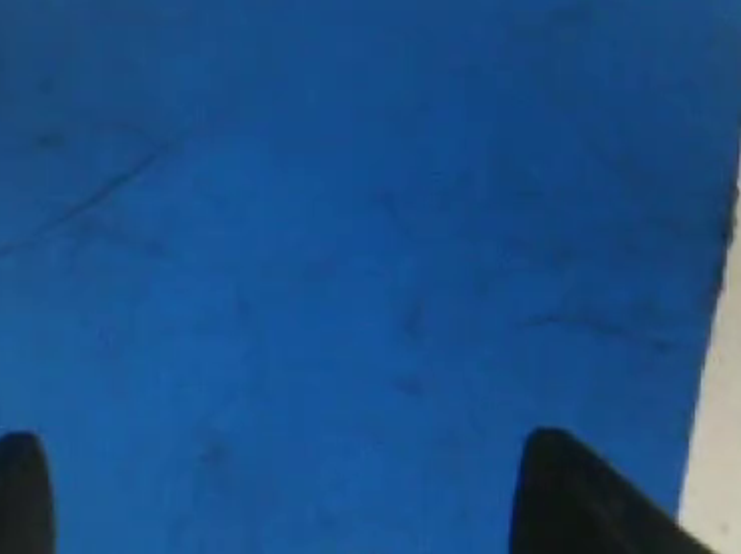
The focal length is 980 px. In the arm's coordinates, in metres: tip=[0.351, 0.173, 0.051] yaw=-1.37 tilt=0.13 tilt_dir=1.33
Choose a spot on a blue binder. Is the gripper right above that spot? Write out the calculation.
Blue binder: pixel (259, 153)
Spot straight below the gripper: (315, 332)
Gap right in the image ≈ -0.011 m
Gap up in the image ≈ 0.032 m
Image right, in the arm's axes = (cos(yaw), sin(yaw)) = (cos(-1.37), sin(-1.37)) = (0.199, -0.980)
Image up, in the arm's axes = (-sin(yaw), cos(yaw)) = (0.980, 0.199)
Move = gap right × image right + gap up × image up = -0.011 × (0.199, -0.980) + 0.032 × (0.980, 0.199) = (0.029, 0.017) m
New position = tip + move = (0.351, 0.173) + (0.029, 0.017) = (0.380, 0.190) m
Length of the move = √(0.029² + 0.017²) = 0.034 m
Lined up (within 0.02 m)? 0.034 ≥ 0.02, so no
